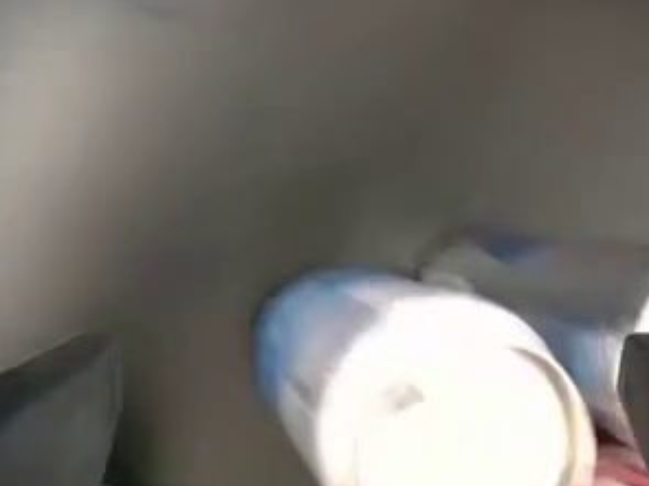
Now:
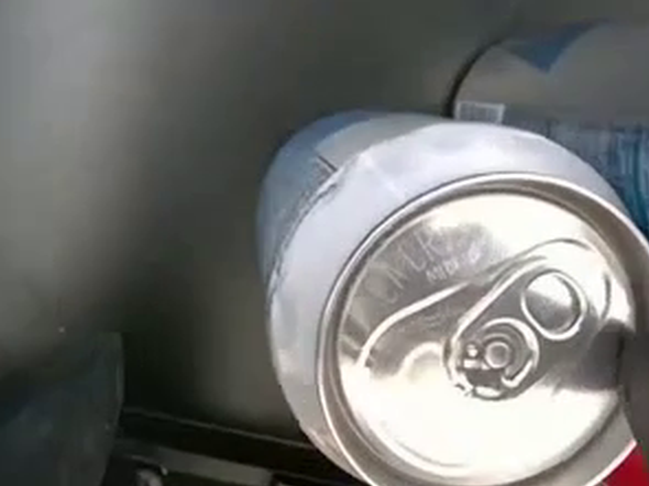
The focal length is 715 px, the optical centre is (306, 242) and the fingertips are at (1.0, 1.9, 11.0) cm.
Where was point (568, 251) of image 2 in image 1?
[529, 396]
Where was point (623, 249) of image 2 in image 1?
[565, 401]
